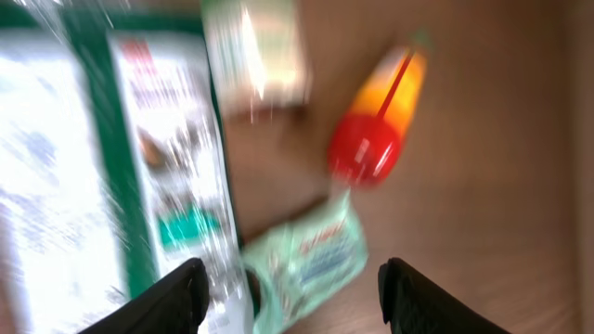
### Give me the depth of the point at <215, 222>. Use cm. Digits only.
20.6

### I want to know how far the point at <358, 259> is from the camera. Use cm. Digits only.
26.1

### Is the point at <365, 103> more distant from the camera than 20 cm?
yep

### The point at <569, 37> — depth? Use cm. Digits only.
59.4

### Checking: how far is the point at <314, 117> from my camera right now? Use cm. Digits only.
26.9

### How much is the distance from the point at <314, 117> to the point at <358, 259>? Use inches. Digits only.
5.1

